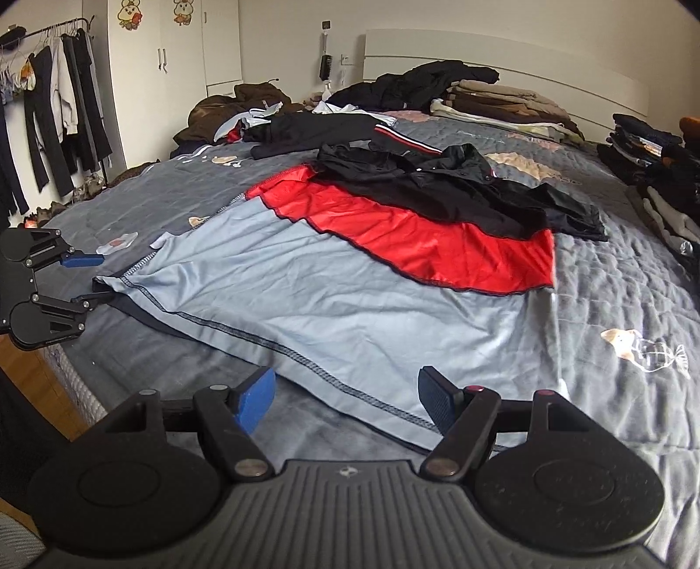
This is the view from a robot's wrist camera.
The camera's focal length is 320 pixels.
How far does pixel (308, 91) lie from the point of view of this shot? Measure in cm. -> About 198.4 cm
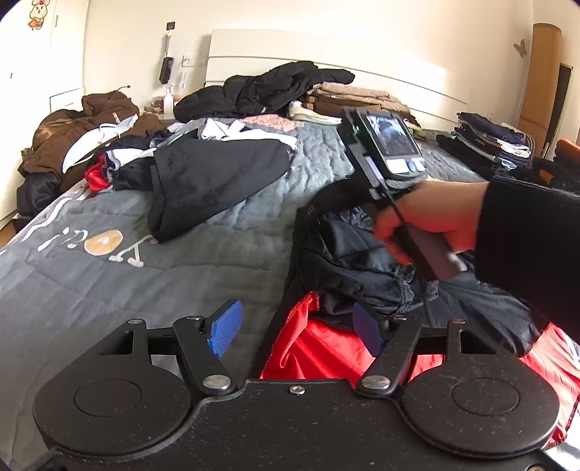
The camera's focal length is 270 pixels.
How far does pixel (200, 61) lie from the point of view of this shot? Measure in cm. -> About 137.3 cm
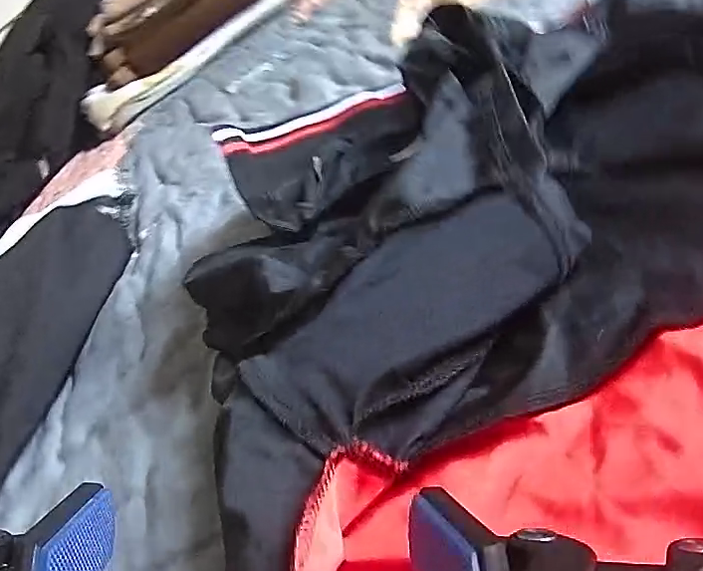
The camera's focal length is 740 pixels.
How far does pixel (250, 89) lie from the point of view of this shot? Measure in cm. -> About 88.0 cm
